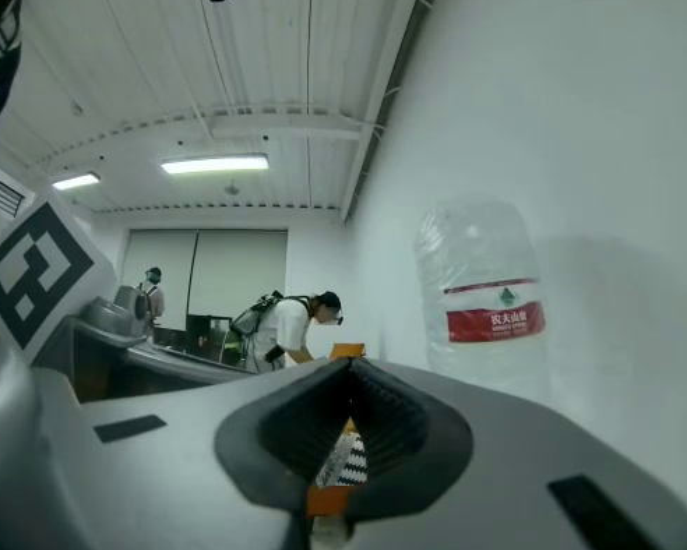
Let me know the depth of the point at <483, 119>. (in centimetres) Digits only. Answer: 52
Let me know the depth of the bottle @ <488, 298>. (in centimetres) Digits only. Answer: 31
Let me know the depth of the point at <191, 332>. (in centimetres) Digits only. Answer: 275
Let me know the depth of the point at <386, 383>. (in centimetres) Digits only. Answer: 8
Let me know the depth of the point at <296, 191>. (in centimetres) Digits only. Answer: 302
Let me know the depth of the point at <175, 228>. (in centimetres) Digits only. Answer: 333
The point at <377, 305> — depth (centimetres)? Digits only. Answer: 191
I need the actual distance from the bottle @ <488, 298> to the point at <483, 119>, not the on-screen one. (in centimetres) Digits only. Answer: 65
